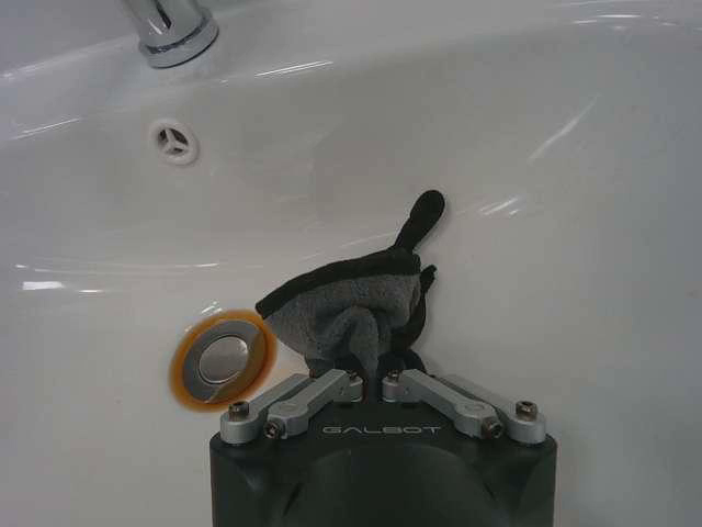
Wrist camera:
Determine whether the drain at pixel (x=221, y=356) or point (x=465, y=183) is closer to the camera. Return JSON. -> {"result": "point (x=465, y=183)"}
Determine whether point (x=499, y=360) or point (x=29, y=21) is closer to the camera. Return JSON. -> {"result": "point (x=499, y=360)"}
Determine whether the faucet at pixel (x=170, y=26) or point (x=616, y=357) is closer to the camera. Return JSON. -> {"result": "point (x=616, y=357)"}
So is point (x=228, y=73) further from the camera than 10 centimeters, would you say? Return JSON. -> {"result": true}
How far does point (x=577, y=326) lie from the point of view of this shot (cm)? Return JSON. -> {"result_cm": 21.6}
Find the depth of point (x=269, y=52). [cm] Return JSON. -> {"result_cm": 23.5}
